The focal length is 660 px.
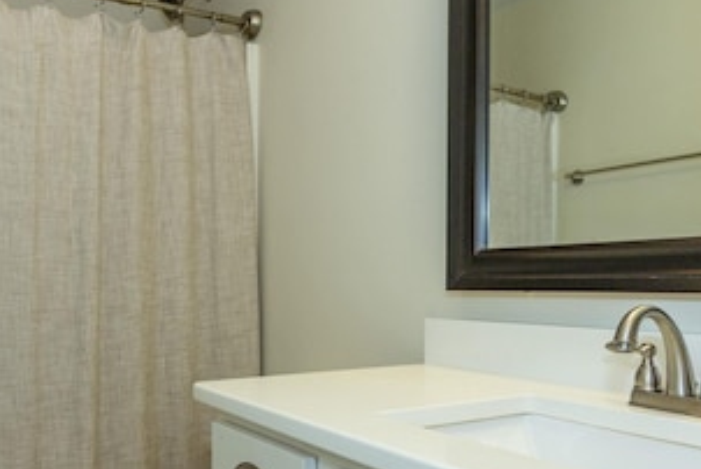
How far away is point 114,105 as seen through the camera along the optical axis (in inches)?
75.7

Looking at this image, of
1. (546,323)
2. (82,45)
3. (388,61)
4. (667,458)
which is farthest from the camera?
(82,45)

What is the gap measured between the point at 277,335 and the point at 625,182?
1209 millimetres

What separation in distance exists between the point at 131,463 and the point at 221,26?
1.44m

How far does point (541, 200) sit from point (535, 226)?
48 millimetres

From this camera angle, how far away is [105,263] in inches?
72.8

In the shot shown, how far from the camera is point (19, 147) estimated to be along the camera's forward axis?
1.77 m

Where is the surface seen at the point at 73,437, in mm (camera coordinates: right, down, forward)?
(-748, 552, 1746)

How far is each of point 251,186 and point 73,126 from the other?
538 mm

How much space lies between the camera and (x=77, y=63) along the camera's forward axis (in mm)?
1875

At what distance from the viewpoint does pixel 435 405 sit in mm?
928

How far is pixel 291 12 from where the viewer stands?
199 centimetres

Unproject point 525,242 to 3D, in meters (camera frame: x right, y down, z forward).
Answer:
(0.33, 0.02, 1.24)

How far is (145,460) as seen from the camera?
1.84 m

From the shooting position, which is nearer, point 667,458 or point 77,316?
point 667,458

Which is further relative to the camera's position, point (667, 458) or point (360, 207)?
point (360, 207)

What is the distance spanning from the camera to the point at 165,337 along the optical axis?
191 centimetres

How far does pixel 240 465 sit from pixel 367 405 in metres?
0.23

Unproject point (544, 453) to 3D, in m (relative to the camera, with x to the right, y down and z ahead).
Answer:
(0.30, 0.34, 1.00)

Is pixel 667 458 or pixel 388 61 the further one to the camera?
pixel 388 61

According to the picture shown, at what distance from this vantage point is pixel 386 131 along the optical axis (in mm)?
1584

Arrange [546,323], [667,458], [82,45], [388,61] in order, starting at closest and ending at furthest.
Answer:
[667,458] → [546,323] → [388,61] → [82,45]

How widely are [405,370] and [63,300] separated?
1002 millimetres
